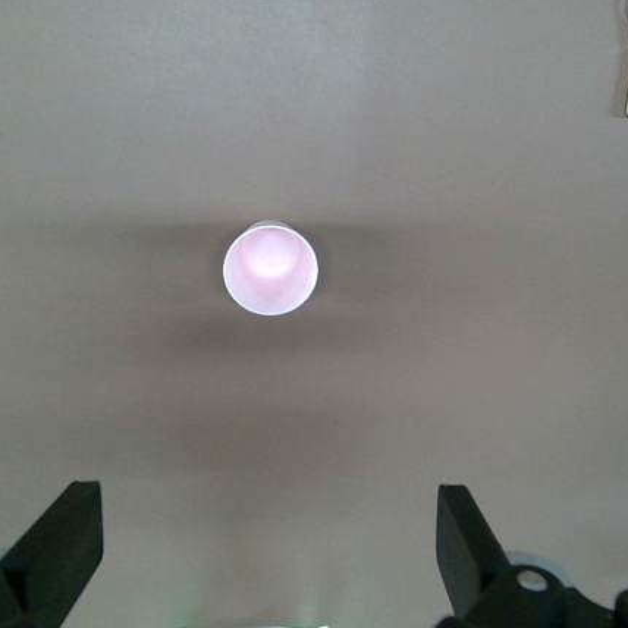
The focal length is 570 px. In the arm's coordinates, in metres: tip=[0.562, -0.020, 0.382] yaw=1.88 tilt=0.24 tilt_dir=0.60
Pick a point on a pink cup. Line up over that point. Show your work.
Pink cup: at (269, 269)
Where the gripper would land: (267, 223)
Offset right in the picture ≈ 0.000 m
Offset up in the picture ≈ -0.045 m
Picture right, in the arm's axes = (cos(yaw), sin(yaw)) = (cos(1.88), sin(1.88)) = (-0.304, 0.953)
Picture up, in the arm's axes = (-sin(yaw), cos(yaw)) = (-0.953, -0.304)
Move = offset right × picture right + offset up × picture up = 0.000 × (-0.304, 0.953) + (-0.045) × (-0.953, -0.304) = (0.043, 0.014) m
New position = tip + move = (0.562, -0.020) + (0.043, 0.014) = (0.605, -0.006) m
Length of the move = √(0.043² + 0.014²) = 0.045 m
Lined up already (within 0.02 m)? 0.045 ≥ 0.02, so no
